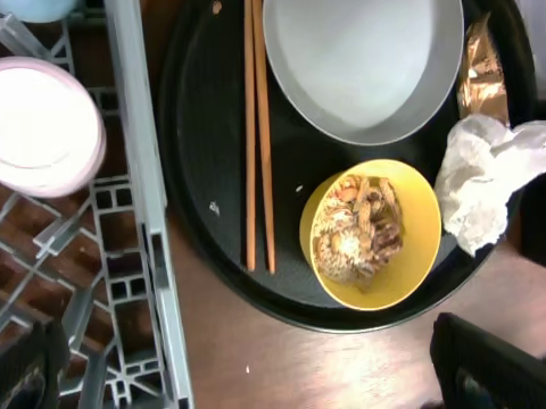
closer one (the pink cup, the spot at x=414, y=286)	pink cup
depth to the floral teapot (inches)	No floral teapot in this image.
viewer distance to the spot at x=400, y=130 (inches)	13
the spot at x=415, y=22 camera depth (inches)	13
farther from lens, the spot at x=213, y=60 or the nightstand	Can't see any nightstand.
